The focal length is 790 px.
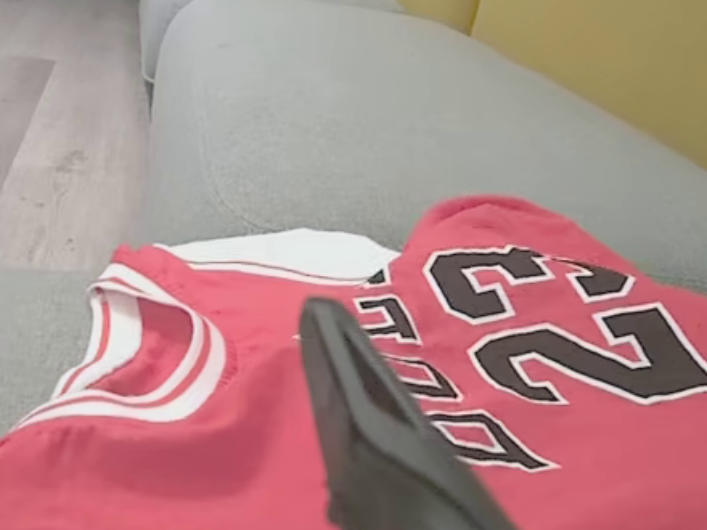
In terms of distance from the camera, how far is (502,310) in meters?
0.34

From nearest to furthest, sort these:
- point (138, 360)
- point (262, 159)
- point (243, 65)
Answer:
point (138, 360) → point (262, 159) → point (243, 65)

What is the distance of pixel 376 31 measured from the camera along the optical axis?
125.1 cm

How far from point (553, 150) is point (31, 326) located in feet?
1.88

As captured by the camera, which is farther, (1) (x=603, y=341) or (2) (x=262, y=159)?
(2) (x=262, y=159)

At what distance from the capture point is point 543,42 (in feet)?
4.53

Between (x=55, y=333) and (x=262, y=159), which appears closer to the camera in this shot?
(x=55, y=333)

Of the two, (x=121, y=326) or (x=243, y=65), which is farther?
(x=243, y=65)

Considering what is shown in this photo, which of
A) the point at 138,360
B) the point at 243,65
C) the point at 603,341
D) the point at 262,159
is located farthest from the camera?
the point at 243,65

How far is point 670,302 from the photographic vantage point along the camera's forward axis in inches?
13.98

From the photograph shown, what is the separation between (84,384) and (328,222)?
35.1 cm

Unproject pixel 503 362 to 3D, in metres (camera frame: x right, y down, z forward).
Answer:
(0.055, 0.037, 0.325)

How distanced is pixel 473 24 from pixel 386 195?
3.782 ft

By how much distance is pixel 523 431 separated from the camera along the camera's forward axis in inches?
11.61

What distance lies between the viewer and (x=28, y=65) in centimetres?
202.6

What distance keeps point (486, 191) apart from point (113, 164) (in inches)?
39.86

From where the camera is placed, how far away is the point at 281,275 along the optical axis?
0.40 metres

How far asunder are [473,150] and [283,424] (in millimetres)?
515

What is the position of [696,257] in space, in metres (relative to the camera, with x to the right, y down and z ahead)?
(0.250, -0.005, 0.673)

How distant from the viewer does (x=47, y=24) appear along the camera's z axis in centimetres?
251.9

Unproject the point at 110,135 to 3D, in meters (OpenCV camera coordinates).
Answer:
(-0.518, -0.283, 1.648)

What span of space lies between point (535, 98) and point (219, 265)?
0.69m

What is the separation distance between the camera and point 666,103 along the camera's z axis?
3.556 feet
